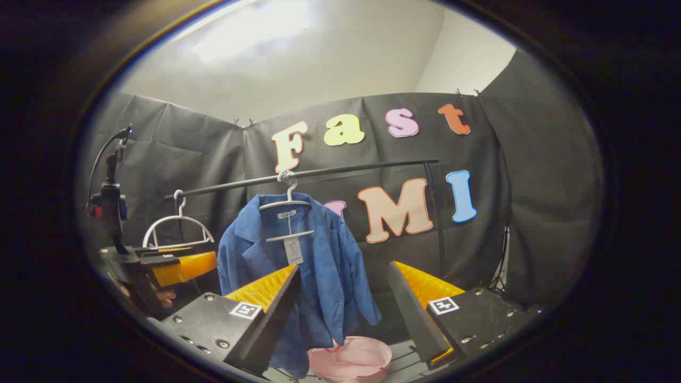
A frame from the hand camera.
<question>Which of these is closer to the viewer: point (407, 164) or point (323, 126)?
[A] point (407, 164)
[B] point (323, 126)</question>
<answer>A</answer>
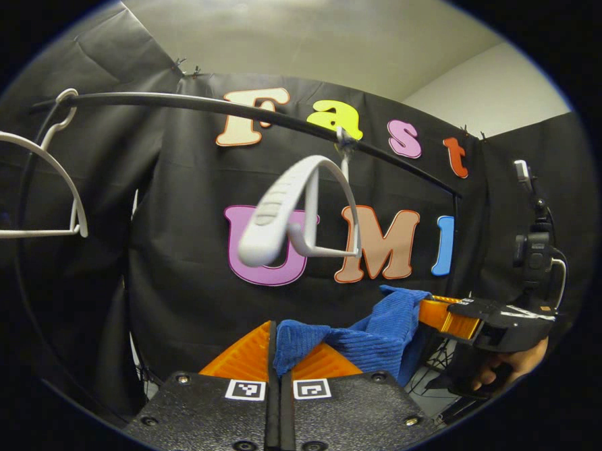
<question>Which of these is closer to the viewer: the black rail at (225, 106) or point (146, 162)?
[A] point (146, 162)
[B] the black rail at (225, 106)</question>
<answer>B</answer>
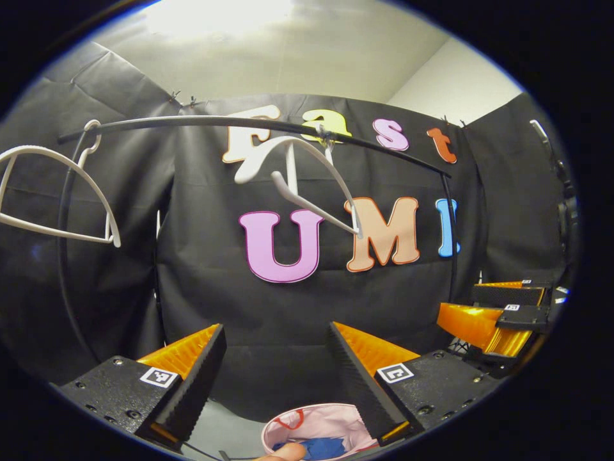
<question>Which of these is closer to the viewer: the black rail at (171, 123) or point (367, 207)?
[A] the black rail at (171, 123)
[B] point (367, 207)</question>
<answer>A</answer>
